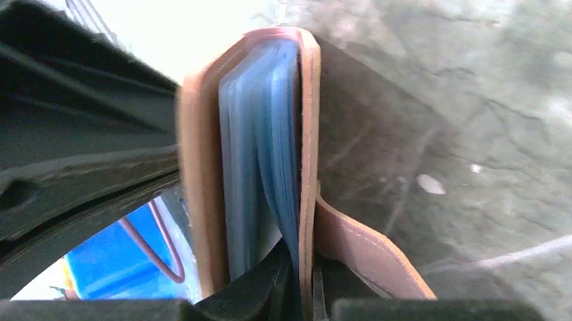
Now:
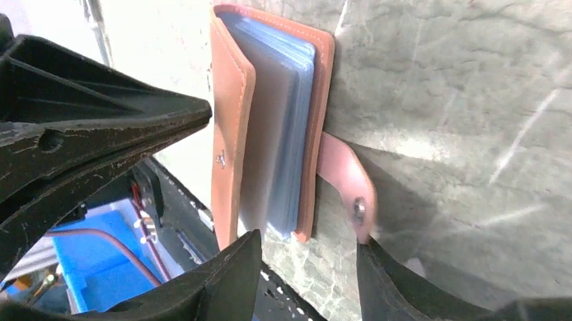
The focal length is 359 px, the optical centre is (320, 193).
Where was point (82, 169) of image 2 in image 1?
moved
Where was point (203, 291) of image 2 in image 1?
on the gripper
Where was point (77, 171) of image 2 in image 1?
moved
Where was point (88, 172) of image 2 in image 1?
moved
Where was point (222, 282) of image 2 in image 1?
on the gripper
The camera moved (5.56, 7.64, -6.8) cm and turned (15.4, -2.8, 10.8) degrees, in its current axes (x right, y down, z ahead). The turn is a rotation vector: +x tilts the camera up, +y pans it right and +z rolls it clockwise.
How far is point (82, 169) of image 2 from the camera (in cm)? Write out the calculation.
Same point in image 1: it moved, so can't triangulate
Estimated depth: about 13.9 cm
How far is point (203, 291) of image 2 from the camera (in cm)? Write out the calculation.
Same point in image 1: it moves with the camera, so can't triangulate
Estimated depth: about 8.4 cm
